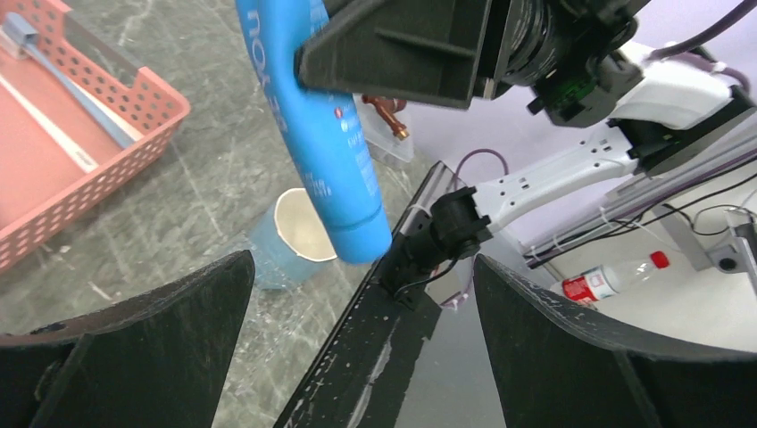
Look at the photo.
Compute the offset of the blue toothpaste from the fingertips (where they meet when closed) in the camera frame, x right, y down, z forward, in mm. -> (-18, -56, -6)
